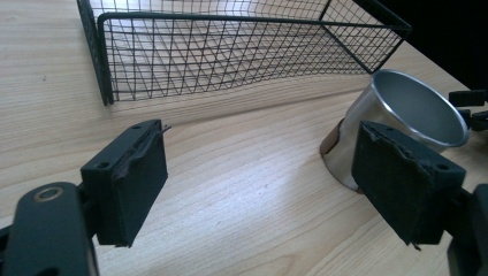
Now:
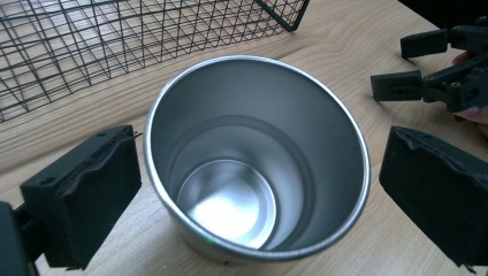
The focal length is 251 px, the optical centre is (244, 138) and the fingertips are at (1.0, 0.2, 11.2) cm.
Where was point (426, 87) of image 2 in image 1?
[475, 120]
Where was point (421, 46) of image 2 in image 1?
[465, 99]
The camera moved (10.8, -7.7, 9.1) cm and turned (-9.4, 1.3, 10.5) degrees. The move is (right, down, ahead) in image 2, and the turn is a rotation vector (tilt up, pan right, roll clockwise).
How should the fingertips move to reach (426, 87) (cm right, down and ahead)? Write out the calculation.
In image 1: (475, 120)
Lens distortion: small
Without the rotation = (475, 120) rotated by (9.4, -1.3, -10.5) degrees = (463, 36)
Parallax in y = 36 - 87 = -51 px
Pixels from centre = 36 - 138 = -102 px
Depth = (focal length · move down - pixels from centre · move ahead) / parallax = (251 · (-7.7) - (-102) · 9.1) / (-51) = (-1932.7 - (-928.2)) / (-51) = -1004.5 / (-51) = 19.7 cm
Right of the camera ≈ 14.5 cm
Down from the camera ≈ -4.0 cm
From the fingertips = (right, down, depth) - fingertips = (14.5, -4.0, 19.7) - (1.0, 0.2, 11.2) = (13.5, -4.2, 8.5) cm
Is that point where the fingertips would close? no
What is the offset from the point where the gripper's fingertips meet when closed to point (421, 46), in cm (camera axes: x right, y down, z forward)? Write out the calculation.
In image 1: (465, 99)
Lens distortion: small
Without the rotation = (465, 99) rotated by (9.4, -1.3, -10.5) degrees = (452, 15)
Parallax in x = 452 - 421 = 31 px
Pixels from centre = 452 - 244 = 208 px
Depth = (focal length · move right - pixels from centre · move ahead) / parallax = (251 · 10.8 - 208 · 9.1) / 31 = (2710.8 - 1892.8) / 31 = 818 / 31 = 26.4 cm
Right of the camera ≈ 18.9 cm
Down from the camera ≈ -9.8 cm
From the fingertips = (right, down, depth) - fingertips = (18.9, -9.8, 26.4) - (1.0, 0.2, 11.2) = (17.9, -10.0, 15.2) cm
Is that point where the fingertips would close? no
